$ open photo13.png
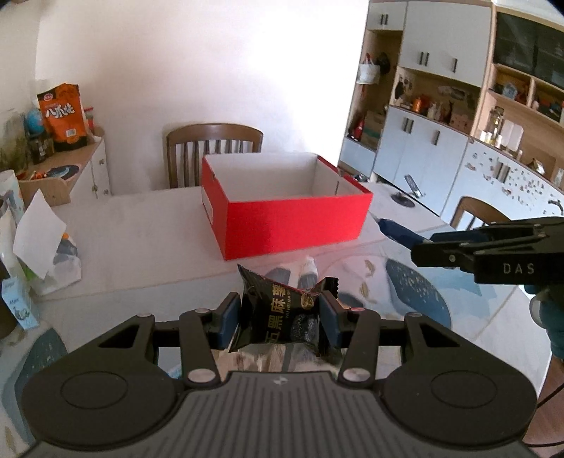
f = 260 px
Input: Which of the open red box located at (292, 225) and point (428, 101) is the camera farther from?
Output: Point (428, 101)
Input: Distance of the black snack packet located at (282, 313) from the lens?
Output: Around 12.6 centimetres
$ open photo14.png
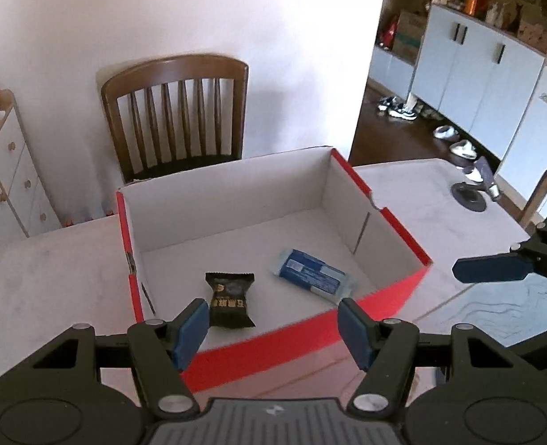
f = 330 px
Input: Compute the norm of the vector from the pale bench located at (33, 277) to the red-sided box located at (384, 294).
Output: Around 44.6 centimetres
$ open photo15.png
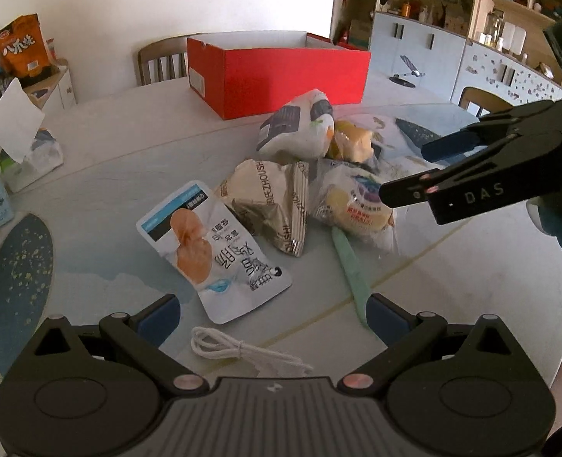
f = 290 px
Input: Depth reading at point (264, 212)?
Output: Around 23.3 centimetres
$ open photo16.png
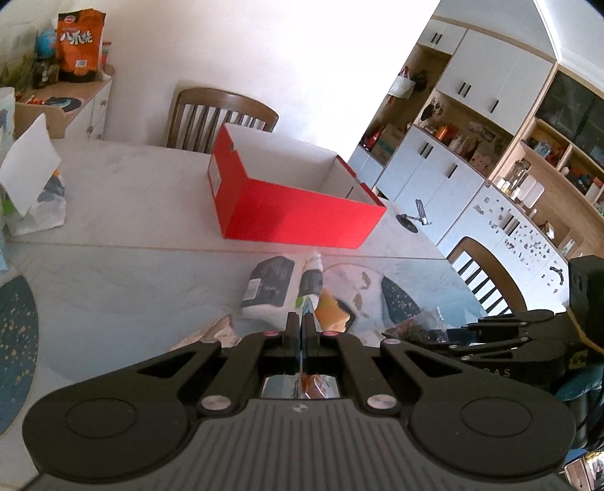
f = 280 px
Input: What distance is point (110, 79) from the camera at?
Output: Around 70.1 centimetres
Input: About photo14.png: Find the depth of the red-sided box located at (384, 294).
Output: Around 29.4 centimetres
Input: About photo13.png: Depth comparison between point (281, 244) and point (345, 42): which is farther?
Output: Point (345, 42)
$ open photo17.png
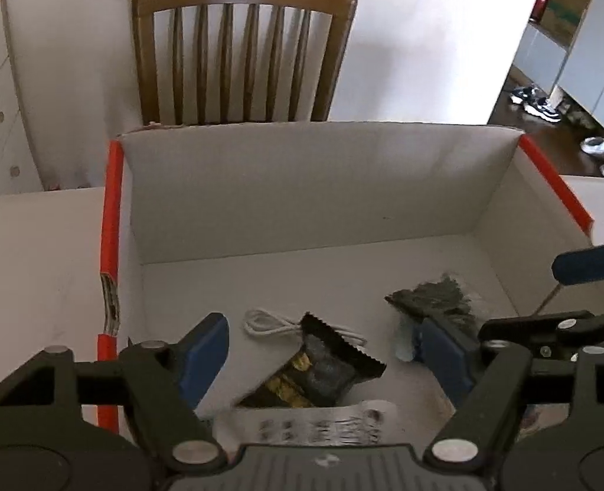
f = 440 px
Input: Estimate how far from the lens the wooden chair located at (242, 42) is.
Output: Around 81.0 centimetres
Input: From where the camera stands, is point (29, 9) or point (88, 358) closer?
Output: Point (88, 358)
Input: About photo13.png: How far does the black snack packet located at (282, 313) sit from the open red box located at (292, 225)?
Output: Around 31.5 centimetres
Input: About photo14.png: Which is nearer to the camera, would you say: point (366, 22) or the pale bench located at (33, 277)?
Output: The pale bench located at (33, 277)
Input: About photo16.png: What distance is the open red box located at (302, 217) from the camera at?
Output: Around 43.7 centimetres
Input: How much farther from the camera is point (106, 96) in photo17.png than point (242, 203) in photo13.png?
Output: 46.0 centimetres
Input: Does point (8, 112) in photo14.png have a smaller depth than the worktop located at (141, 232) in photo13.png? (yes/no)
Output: No
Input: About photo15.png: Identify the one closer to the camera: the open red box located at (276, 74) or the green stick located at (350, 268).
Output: The green stick
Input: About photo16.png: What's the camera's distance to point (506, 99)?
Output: Around 189.5 centimetres
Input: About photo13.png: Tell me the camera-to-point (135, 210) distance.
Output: Around 50.5 centimetres
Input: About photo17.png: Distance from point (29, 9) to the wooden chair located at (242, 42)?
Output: Around 45.5 centimetres
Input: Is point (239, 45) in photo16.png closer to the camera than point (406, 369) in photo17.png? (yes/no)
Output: No
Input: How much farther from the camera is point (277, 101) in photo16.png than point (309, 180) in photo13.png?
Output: 44.6 centimetres
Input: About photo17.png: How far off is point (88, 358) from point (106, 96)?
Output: Around 74.4 centimetres
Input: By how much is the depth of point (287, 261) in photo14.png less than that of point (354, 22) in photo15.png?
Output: 209.0 centimetres
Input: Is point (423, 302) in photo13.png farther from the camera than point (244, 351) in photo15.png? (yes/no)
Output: Yes
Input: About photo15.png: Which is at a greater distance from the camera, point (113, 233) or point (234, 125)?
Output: Point (234, 125)
